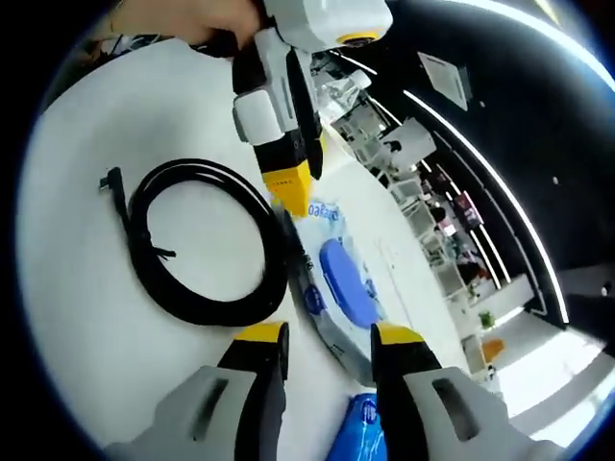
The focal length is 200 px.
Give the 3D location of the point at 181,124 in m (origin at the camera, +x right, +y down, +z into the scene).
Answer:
(-0.151, -0.114, 0.149)

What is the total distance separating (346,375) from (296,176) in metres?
0.174

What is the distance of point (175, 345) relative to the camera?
2.92 inches

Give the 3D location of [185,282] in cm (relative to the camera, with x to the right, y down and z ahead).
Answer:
(-8.5, 3.0, 10.0)

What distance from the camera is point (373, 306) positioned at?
22.2 cm

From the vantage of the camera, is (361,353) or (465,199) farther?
(465,199)

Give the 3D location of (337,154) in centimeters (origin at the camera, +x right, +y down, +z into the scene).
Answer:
(1.5, -10.0, 24.2)

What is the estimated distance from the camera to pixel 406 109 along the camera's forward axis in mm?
3929

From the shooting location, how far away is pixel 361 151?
11.239 ft

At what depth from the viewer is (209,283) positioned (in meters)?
0.113

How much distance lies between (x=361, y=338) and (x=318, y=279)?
6.9 cm

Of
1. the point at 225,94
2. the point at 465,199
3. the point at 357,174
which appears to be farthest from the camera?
the point at 465,199

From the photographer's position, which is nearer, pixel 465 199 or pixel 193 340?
pixel 193 340

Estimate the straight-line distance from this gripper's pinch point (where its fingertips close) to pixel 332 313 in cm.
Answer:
3.2

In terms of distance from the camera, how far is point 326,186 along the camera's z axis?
35.3 centimetres

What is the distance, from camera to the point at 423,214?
2.546m

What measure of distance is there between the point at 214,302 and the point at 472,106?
154.74 inches

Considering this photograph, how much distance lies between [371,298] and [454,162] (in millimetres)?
5110

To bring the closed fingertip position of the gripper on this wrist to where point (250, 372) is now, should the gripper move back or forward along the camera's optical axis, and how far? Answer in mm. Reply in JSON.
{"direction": "back", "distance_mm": 67}

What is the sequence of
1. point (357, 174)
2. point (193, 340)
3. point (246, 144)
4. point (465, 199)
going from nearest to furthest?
point (193, 340) < point (246, 144) < point (357, 174) < point (465, 199)

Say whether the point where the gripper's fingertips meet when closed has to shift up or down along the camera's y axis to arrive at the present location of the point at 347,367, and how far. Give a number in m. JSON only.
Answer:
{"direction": "down", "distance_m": 0.066}

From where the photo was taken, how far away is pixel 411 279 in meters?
0.491

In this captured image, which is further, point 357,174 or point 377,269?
point 357,174

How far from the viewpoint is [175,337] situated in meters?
0.077

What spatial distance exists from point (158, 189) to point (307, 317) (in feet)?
0.509

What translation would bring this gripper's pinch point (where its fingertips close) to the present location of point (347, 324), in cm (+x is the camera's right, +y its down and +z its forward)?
(0.8, 2.3, 3.7)

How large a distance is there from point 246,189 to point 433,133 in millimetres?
5089
